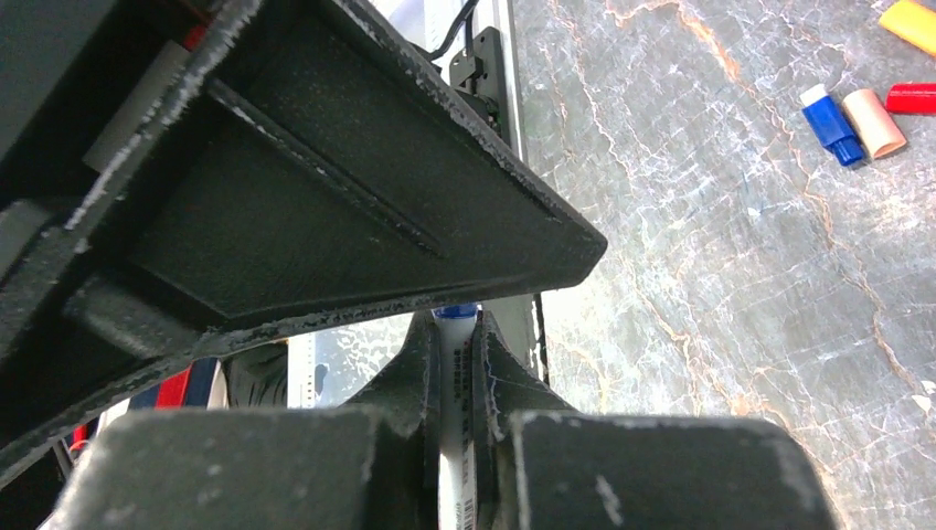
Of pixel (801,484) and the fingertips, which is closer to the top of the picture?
The fingertips are nearer the top of the picture than pixel (801,484).

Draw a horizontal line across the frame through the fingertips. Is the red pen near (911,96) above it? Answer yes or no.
Yes.

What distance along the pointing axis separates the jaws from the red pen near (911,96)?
Projected onto the approach axis, the distance from the fingertips to the red pen near (911,96) comes to 0.104 m.

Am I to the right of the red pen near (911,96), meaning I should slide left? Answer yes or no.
no

